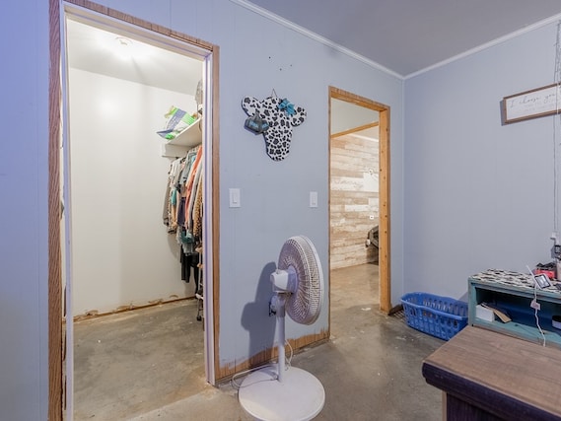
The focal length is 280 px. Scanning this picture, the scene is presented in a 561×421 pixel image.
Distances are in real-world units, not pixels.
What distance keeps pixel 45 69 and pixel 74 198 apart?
1729 mm

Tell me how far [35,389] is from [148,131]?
241 centimetres

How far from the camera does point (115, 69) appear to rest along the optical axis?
8.54ft

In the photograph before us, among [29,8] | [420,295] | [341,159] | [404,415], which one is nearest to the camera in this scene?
[29,8]

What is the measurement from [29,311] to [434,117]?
122 inches

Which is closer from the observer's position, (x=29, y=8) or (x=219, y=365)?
(x=29, y=8)

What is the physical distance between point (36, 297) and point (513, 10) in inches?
123

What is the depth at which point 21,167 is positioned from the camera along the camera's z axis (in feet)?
3.91

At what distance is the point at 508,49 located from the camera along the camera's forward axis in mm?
2136

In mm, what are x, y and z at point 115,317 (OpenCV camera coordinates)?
(-1573, 1025, 2666)

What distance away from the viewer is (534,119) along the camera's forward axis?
2022mm

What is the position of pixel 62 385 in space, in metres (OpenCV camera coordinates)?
(-0.99, 0.79, 1.27)

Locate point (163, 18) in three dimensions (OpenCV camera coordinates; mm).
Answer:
(-624, -1021, 1488)

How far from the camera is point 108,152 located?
2.76m

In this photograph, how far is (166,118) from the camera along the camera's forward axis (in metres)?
3.02

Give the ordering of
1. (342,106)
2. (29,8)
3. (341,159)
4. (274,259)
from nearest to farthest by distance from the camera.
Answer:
(29,8) → (274,259) → (342,106) → (341,159)

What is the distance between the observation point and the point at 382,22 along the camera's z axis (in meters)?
1.95

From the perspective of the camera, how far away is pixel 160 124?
3018mm

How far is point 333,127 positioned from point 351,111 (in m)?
0.73

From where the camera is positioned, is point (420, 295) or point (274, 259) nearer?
point (274, 259)

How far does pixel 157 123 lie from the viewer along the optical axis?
2998 mm

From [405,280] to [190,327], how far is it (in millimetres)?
2076

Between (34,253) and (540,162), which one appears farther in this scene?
(540,162)
